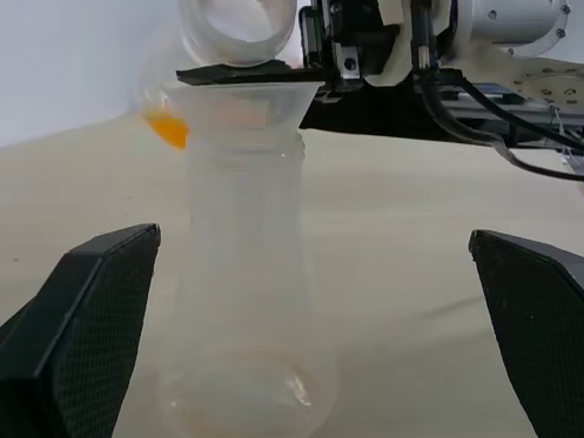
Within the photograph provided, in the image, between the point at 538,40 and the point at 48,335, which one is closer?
the point at 48,335

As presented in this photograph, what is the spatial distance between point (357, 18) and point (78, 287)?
18.4cm

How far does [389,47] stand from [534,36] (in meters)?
0.079

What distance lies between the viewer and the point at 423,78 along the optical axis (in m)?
0.203

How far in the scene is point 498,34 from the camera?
226mm

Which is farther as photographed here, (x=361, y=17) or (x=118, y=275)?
(x=361, y=17)

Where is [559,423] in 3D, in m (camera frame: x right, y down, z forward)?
(0.041, 0.031, 0.070)

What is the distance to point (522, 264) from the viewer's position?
0.083 meters

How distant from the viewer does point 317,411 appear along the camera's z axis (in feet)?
0.739

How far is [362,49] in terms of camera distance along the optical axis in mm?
214

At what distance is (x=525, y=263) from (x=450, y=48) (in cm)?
17.8

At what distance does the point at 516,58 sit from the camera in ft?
0.776

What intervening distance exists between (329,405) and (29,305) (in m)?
0.193

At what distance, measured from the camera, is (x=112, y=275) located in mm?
74

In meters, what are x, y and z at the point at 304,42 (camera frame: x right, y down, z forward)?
(0.006, -0.082, 0.215)

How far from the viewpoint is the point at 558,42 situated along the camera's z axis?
238 mm
